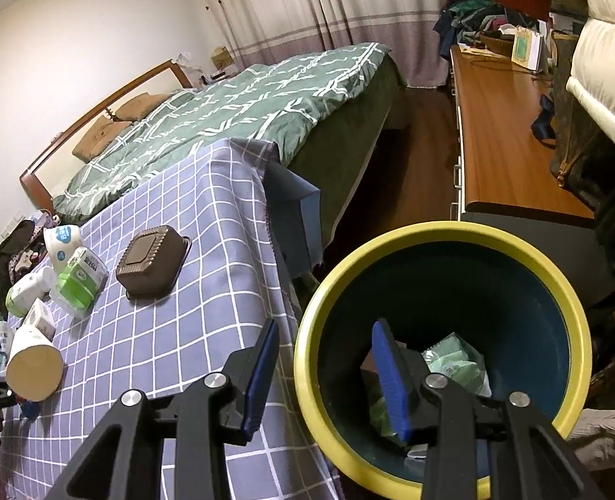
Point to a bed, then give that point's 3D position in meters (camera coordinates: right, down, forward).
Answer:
(244, 107), at (-0.287, -0.637, 1.140)

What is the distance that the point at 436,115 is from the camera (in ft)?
6.118

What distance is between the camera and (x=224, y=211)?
260 millimetres

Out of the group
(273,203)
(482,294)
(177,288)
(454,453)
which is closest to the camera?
(454,453)

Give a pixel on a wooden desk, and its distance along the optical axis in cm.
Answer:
(499,139), 50.8 cm

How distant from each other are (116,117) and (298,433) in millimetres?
2746

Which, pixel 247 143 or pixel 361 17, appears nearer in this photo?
pixel 247 143

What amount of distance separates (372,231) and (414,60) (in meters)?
1.930

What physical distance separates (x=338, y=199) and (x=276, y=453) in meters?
0.956

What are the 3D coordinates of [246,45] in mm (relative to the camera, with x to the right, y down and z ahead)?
(-708, -2261, 2503)

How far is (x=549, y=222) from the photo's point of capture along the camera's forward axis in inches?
13.88

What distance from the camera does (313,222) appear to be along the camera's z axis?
531 mm

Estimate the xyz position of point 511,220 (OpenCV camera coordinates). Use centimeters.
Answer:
(34.5, -5.2, 39.2)

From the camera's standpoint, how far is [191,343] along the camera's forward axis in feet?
0.592

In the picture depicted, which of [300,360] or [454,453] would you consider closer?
[454,453]

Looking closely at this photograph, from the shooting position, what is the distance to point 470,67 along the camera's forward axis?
89.8 centimetres

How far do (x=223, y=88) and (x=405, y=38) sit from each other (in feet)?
5.402

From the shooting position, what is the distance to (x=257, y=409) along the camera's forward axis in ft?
0.250

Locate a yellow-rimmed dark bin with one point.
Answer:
[578,325]

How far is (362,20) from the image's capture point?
194.3 centimetres
